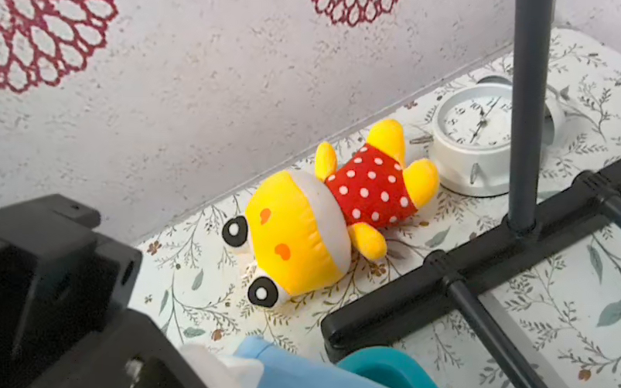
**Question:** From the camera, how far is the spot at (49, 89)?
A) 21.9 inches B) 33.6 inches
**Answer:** A

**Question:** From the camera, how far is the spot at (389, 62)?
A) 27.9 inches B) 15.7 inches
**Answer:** A

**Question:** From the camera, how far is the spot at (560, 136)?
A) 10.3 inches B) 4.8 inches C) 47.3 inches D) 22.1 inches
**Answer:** D

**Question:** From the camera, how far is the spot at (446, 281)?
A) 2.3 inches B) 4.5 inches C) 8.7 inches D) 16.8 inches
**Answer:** D

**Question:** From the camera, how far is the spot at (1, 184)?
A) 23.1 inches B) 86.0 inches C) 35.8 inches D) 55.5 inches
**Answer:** A

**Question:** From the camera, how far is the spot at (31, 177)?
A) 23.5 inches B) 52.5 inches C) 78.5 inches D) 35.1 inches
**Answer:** A

